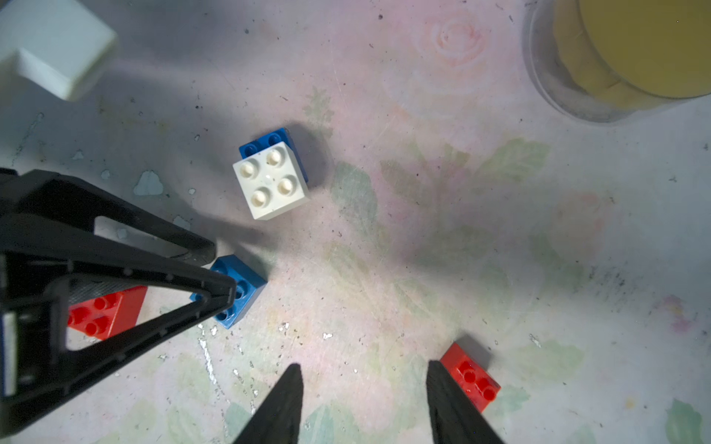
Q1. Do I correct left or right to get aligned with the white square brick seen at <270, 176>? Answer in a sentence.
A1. Horizontally, the white square brick seen at <270, 176> is offset from the gripper to the left.

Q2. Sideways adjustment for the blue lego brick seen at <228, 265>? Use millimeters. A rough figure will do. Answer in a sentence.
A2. Laterally, the blue lego brick seen at <228, 265> lies away from the gripper tips by 85 millimetres to the left.

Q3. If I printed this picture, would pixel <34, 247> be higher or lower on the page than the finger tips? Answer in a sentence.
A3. In the picture, pixel <34, 247> appears higher than the finger tips.

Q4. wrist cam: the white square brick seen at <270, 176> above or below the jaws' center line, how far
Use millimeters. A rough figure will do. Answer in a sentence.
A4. In the wrist camera image, the vertical offset of the white square brick seen at <270, 176> from the gripper's pointing line is 49 millimetres up.

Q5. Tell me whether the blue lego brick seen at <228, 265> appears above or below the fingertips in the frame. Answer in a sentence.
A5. The blue lego brick seen at <228, 265> appears above the fingertips in the frame.

